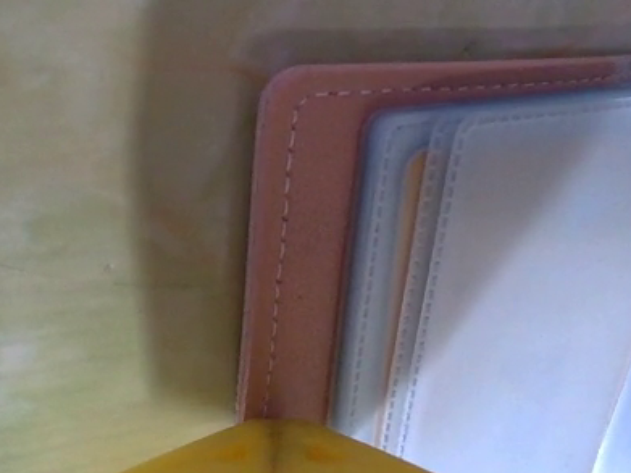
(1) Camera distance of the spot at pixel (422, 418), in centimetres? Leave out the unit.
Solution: 10.2
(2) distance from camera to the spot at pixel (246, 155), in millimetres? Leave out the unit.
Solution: 76
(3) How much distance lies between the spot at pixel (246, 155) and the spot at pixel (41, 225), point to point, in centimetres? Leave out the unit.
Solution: 2.5
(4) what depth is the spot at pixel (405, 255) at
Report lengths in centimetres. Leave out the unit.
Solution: 8.7
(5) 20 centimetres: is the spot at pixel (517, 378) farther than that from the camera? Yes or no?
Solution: No.
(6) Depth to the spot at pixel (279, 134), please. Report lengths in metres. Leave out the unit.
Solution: 0.075
